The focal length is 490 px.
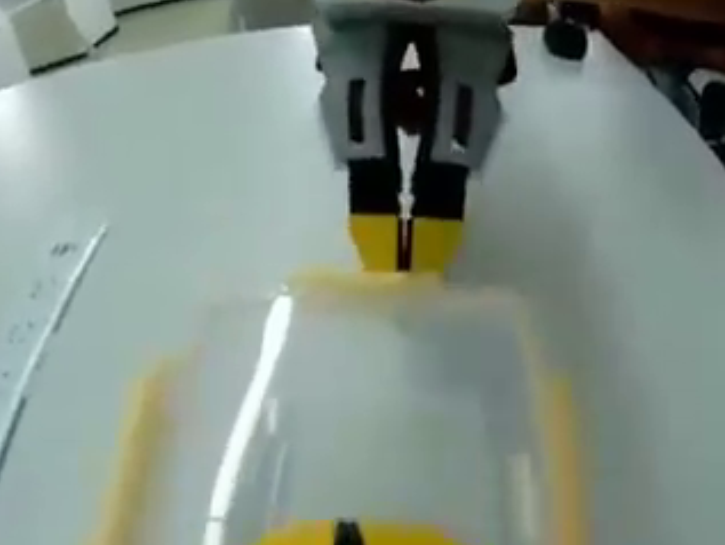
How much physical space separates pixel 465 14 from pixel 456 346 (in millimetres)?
167

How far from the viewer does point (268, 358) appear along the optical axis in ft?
0.842

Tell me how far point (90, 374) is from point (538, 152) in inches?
14.86

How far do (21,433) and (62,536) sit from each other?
0.248 ft

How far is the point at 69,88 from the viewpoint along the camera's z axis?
606 mm

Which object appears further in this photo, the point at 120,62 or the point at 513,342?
the point at 120,62

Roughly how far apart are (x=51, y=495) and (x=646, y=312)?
1.184 feet

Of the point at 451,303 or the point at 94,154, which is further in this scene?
the point at 94,154

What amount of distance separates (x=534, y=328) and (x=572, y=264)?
6.3 cm

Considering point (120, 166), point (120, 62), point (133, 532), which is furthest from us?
point (120, 62)

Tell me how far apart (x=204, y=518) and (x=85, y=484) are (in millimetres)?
72

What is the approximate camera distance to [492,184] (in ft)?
1.164

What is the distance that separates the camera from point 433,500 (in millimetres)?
198

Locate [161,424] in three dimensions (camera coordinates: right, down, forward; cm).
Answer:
(-10.6, 7.9, 22.9)

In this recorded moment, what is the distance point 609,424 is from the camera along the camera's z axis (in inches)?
8.48

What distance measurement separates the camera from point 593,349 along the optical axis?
24.8cm

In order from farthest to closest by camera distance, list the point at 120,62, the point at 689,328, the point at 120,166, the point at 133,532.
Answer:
the point at 120,62, the point at 120,166, the point at 689,328, the point at 133,532

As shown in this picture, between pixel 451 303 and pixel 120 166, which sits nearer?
pixel 451 303

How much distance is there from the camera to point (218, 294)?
29.0cm

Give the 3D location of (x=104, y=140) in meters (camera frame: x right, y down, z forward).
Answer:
(-0.278, -0.146, 0.456)

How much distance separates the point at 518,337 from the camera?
257 mm

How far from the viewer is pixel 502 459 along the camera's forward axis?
0.687 ft

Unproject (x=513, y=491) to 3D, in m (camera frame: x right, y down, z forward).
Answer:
(0.070, 0.099, 0.198)
